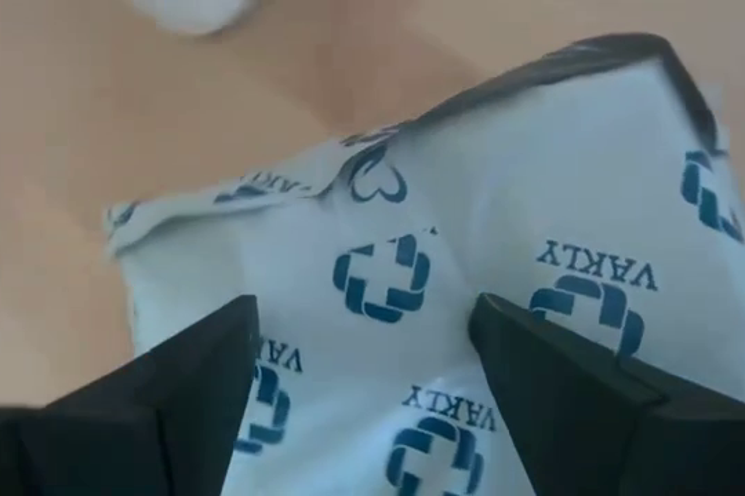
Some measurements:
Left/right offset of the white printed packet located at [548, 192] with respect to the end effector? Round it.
0.04 m to the right
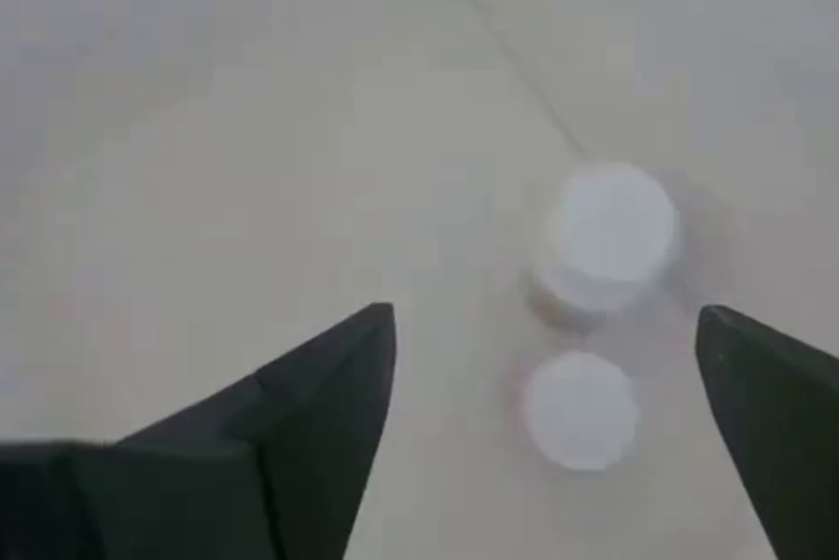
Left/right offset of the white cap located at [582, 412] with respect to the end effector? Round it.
0.02 m to the right
